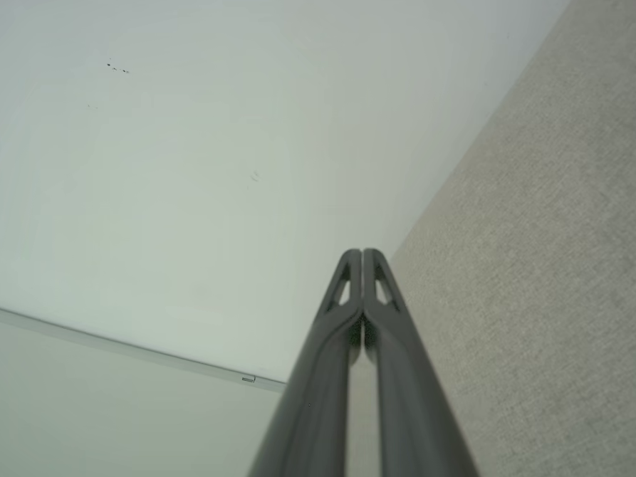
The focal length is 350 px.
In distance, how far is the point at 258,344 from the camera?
37.82 inches

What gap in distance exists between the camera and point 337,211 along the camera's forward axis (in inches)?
26.81

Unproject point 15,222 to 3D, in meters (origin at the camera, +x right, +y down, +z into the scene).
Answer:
(-0.654, -0.035, 0.807)

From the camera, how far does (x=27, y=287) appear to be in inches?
36.58

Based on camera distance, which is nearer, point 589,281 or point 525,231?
point 589,281

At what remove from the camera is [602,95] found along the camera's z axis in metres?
0.211

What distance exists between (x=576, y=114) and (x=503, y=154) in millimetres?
80

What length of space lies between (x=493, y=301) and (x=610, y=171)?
113 mm

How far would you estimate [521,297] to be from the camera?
21.8 centimetres

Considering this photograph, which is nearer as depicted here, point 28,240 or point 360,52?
point 360,52

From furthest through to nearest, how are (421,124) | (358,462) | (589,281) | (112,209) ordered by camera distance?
(112,209) → (421,124) → (358,462) → (589,281)

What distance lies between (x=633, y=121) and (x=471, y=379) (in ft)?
0.638

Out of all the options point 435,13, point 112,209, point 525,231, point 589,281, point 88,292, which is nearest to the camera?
point 589,281

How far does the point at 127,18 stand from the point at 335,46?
312 millimetres

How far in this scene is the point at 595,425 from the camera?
14.9 centimetres

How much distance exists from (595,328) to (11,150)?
0.921 metres

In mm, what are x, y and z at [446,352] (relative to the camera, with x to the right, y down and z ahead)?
(106, 95, 276)

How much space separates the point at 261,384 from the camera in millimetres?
1079

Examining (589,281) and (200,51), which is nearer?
(589,281)

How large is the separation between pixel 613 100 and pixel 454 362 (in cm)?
21.4

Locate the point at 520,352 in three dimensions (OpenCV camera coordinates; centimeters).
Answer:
(12.7, 7.2, 20.4)

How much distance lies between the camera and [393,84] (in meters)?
0.533

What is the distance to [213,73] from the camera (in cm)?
56.9
